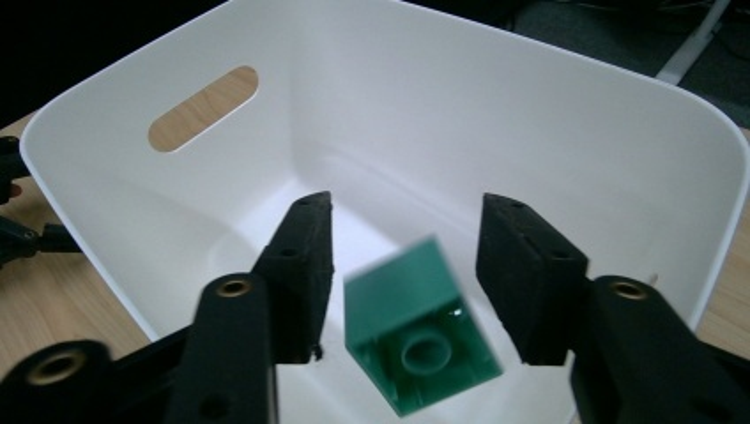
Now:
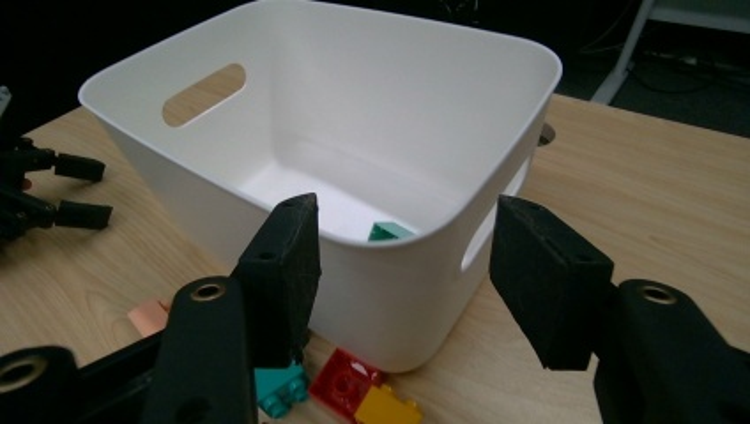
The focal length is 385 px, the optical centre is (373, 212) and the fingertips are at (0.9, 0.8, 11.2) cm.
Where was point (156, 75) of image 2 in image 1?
[137, 91]
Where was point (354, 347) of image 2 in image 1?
out of view
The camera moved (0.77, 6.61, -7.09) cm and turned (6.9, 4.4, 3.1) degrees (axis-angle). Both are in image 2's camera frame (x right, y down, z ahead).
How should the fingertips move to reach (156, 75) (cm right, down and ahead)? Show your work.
Match in image 1: (137, 91)
Lens distortion: small
Corrected for the turn = (137, 91) rotated by (-6.9, -4.4, -3.1) degrees = (97, 149)
Parallax in y = 149 - 75 = 74 px
Pixels from centre = 149 - 212 = -63 px
Depth = (focal length · move down - pixels from centre · move ahead) / parallax = (385 · 6.61 - (-63) · (-7.09)) / 74 = (2544.85 - 446.67) / 74 = 2098.18 / 74 = 28.4 cm
Right of the camera ≈ -16.1 cm
Down from the camera ≈ -10.3 cm
Offset = (right, down, depth) - fingertips = (-16.1, -10.3, 28.4) - (0.9, 0.8, 11.2) = (-17.0, -11.1, 17.2) cm
Between the fingers? no
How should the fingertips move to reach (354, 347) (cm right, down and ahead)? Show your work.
Match in image 1: out of view, so can't triangulate
Depth by eye ≈ 21.8 cm
Right of the camera = (x - centre x) · depth / focal length = (354 - 373) · 21.8 / 385 = -1.1 cm
Down from the camera = (y - centre y) · depth / focal length = (347 - 212) · 21.8 / 385 = 7.6 cm
Offset = (right, down, depth) - fingertips = (-1.1, 7.6, 21.8) - (0.9, 0.8, 11.2) = (-2.0, 6.8, 10.6) cm
Between the fingers? no
